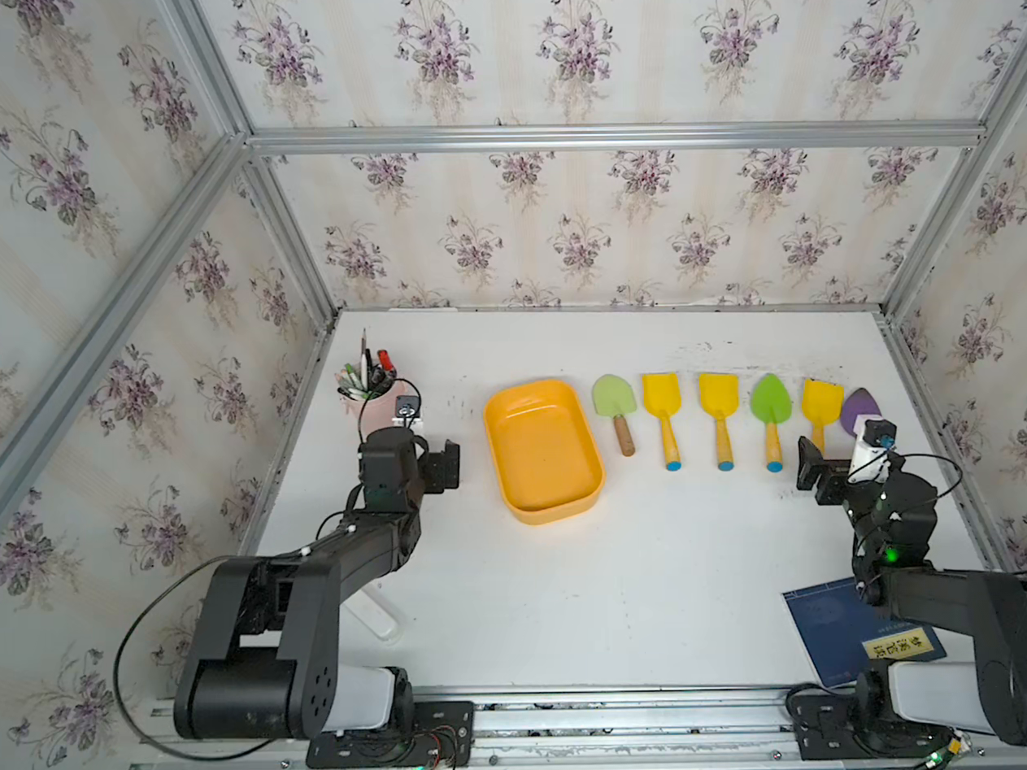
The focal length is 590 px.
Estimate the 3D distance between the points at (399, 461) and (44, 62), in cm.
56.7
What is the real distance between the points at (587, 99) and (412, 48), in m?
0.273
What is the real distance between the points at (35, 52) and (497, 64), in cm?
53.8
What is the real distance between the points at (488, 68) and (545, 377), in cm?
52.8
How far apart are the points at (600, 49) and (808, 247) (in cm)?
55.9
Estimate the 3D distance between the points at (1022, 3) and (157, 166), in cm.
122.0
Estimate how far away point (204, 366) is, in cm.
89.6
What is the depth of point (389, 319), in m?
1.241
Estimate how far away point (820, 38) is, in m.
0.888
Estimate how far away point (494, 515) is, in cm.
94.4
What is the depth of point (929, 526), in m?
0.668
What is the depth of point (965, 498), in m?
1.001
